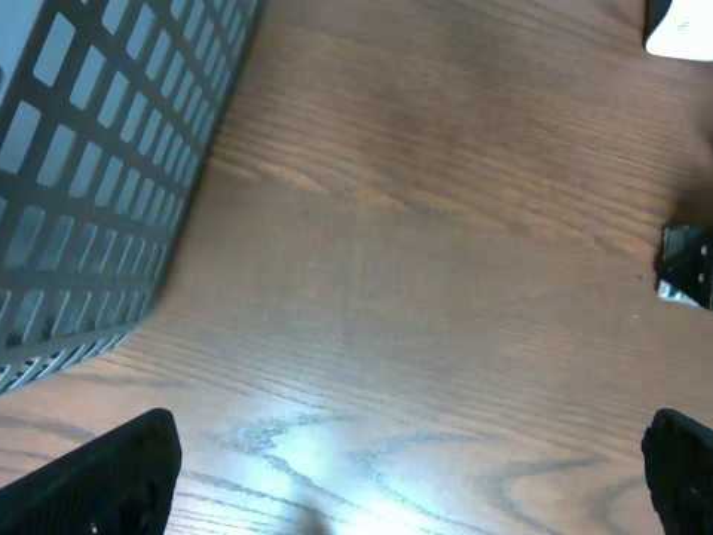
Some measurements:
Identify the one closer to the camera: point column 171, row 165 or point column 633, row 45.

Point column 171, row 165 is closest.

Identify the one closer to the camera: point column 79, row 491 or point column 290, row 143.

Point column 79, row 491 is closest.

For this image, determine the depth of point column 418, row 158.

Roughly 429 mm from the viewpoint.

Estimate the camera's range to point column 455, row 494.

Looks like 404 mm.

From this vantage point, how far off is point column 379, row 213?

425 mm, roughly.

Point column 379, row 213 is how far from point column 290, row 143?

The distance is about 100 mm.

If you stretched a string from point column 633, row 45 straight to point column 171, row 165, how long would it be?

Just about 424 mm.

